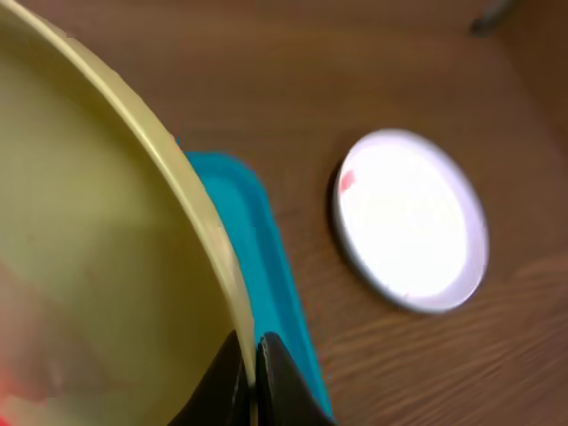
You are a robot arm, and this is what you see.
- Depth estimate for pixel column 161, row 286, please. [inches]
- about 4 inches
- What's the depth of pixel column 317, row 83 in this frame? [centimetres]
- about 44 centimetres
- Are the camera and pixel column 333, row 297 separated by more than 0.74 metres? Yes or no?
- no
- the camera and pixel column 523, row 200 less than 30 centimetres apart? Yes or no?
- no
